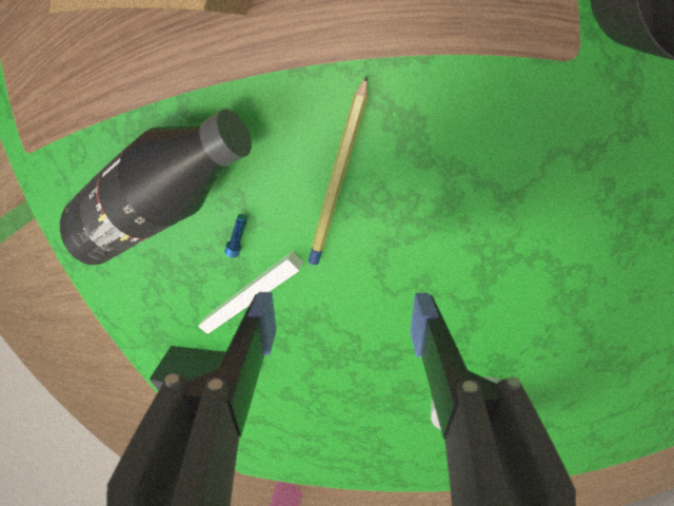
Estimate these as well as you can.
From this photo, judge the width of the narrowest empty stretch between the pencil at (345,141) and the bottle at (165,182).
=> 51 mm
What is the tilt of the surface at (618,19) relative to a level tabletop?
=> 86 deg
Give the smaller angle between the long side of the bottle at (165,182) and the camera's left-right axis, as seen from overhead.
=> 26 deg
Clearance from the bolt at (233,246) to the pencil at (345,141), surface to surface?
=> 50 mm
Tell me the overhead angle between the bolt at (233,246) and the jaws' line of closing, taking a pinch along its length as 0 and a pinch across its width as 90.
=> 66 deg
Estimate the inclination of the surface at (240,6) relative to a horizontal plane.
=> 90 deg
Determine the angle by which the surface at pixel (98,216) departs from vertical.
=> 83 deg
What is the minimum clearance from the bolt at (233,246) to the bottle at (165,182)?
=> 27 mm
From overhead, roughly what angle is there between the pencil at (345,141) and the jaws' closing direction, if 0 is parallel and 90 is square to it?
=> 75 deg
